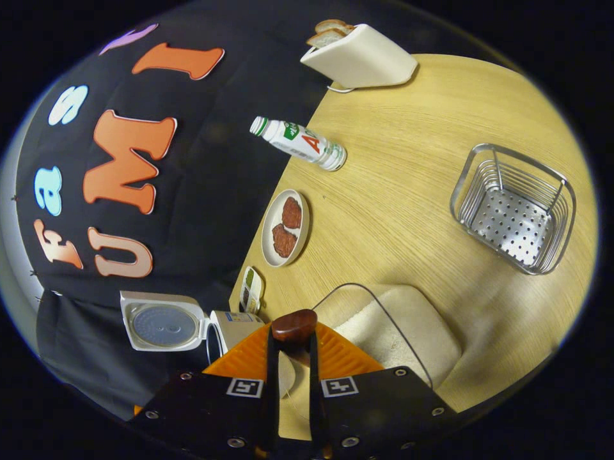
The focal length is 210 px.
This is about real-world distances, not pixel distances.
Query: I'd like to know the distance between the spot at [428, 133] and the spot at [247, 104]. Reply in plain English.
Result: ~51.8cm
Query: So how far is the spot at [164, 124] from the spot at [362, 267]? Reply in plain English.
Result: Somewhere around 66.3cm.
Query: Checking: how far is the spot at [164, 124] from my camera right now? Reply in plain English.
Result: It's roughly 41.4cm from the lens.
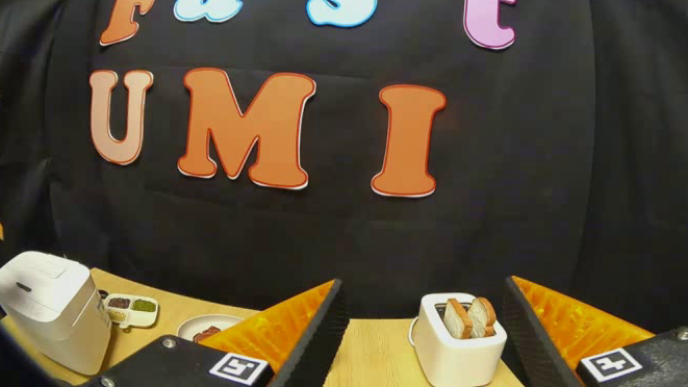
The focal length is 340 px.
Query: I'd like to know the distance between the spot at [538, 165] and the spot at [531, 73]. Reply in plain English.
Result: ~29.7cm
Query: So how far is the spot at [360, 294] from the spot at [651, 310]? Reply in plain English.
Result: Somewhere around 75.3cm.
Query: Checking: how far is the spot at [454, 203] from my camera right now? Reply in plain English.
Result: It's roughly 81.8cm from the lens.
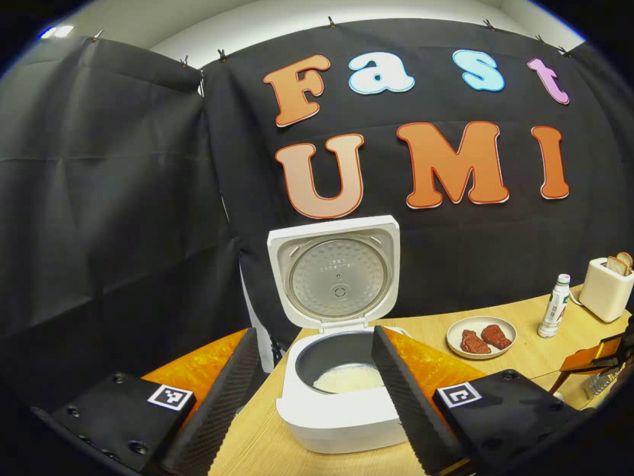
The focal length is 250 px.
Query: I'd like to know the distance between the spot at [447, 300] and the spot at [383, 153]. Reply in plain English.
Result: ~61.1cm
Query: So how far is the spot at [451, 314] from the spot at [279, 219]? Reply in plain English.
Result: Somewhere around 75.4cm.
Query: Checking: how far is the spot at [362, 91] from my camera right now? Reply in plain English.
Result: It's roughly 68.6cm from the lens.
